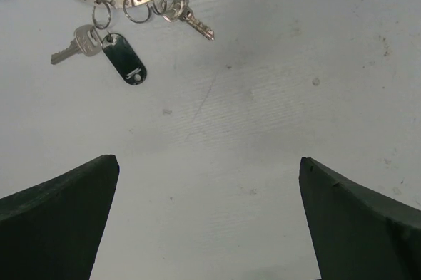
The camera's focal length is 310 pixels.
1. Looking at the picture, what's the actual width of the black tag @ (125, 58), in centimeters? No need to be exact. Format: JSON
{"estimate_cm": 2}
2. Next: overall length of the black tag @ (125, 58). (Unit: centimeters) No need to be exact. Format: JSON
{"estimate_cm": 5}
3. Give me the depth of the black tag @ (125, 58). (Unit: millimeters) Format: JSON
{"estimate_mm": 272}
